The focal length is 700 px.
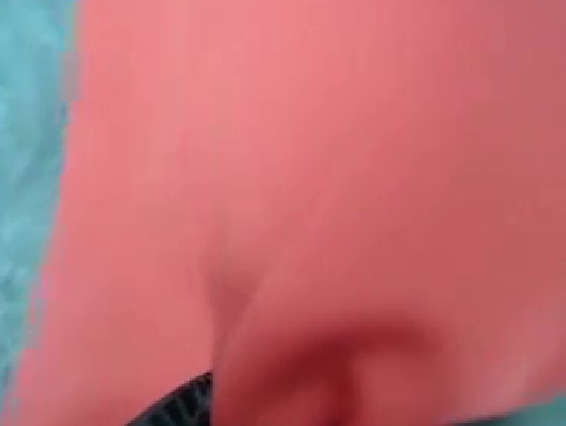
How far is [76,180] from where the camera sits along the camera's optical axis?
0.598 feet

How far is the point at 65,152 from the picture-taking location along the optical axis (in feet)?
0.611

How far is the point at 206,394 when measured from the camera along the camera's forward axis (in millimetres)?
124

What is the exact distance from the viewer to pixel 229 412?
0.121 m

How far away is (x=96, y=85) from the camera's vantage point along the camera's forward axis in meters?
0.175

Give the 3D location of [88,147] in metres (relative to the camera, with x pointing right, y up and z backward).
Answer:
(-0.048, 0.016, -0.178)

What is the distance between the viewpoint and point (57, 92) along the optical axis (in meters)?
0.186

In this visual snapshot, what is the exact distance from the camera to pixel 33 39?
18.5cm

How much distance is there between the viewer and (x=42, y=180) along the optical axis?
19.2 cm

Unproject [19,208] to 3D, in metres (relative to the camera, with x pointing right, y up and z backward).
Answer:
(-0.071, 0.001, -0.195)

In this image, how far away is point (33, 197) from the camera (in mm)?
194

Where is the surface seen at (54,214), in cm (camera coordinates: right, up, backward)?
(-6.1, -0.1, -19.0)
